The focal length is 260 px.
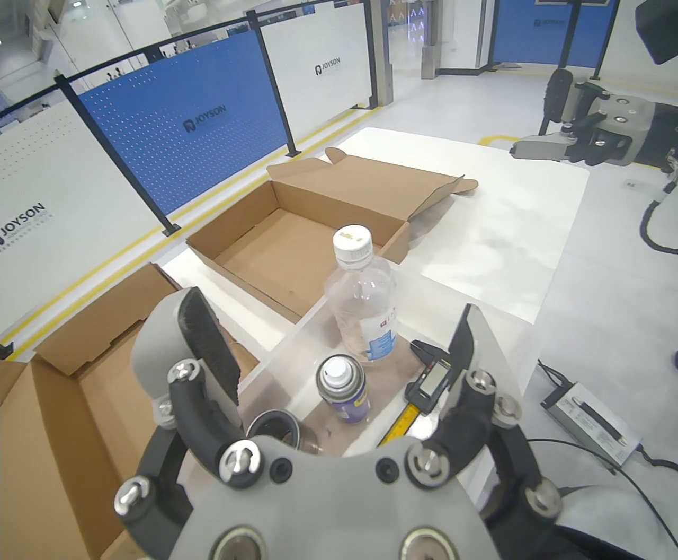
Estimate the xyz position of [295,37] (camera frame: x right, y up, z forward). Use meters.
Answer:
(-0.346, 2.274, 2.149)

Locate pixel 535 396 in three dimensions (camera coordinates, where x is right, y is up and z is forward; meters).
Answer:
(0.751, -0.393, 0.910)

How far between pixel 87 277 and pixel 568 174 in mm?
2792

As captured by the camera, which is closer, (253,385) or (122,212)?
(253,385)

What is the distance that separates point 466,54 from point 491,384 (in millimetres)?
4818

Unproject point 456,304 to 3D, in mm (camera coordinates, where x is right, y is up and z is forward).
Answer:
(127, -14, 261)

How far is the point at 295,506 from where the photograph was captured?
53mm

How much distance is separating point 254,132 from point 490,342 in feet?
9.280

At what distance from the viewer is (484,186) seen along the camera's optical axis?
510mm

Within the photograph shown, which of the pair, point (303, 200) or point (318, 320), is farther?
point (303, 200)

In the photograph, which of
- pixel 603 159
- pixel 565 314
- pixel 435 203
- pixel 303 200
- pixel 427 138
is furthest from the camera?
pixel 565 314

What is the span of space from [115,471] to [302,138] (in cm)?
311.1

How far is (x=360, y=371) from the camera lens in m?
0.223

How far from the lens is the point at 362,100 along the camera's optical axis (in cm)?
304.2

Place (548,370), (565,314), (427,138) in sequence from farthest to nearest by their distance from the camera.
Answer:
(565,314), (548,370), (427,138)

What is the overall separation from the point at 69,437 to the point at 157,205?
2.280m

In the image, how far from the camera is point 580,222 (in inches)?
53.93

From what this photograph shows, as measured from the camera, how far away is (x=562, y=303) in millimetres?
1098

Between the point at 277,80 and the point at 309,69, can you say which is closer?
the point at 277,80

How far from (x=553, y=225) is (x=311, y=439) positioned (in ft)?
1.668

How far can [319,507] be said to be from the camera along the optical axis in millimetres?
53

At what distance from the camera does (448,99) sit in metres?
2.869

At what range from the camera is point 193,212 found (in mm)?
2252
